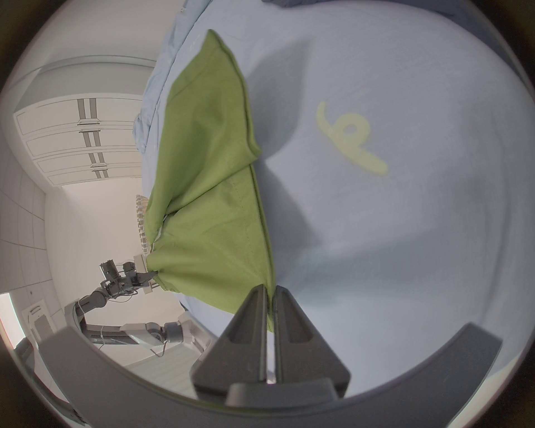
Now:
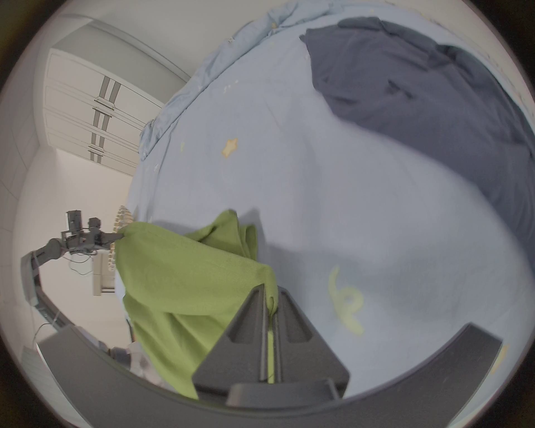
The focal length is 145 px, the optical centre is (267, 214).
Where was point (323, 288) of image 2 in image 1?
[315, 131]
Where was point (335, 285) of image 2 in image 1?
[327, 120]
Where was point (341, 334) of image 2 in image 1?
[359, 181]
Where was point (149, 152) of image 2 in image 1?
[146, 142]
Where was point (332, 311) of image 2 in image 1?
[335, 153]
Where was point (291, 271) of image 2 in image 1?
[276, 133]
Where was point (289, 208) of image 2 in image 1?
[260, 84]
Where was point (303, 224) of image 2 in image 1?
[276, 87]
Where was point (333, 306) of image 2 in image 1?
[334, 146]
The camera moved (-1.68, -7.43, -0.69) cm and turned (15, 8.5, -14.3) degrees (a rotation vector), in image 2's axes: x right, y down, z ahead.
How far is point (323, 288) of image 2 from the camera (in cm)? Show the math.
In image 1: (315, 131)
Lens distortion: too large to triangulate
Depth by eye ≈ 9.5 cm
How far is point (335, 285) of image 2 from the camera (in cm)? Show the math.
In image 1: (327, 120)
Lens distortion: too large to triangulate
Depth by eye ≈ 9.1 cm
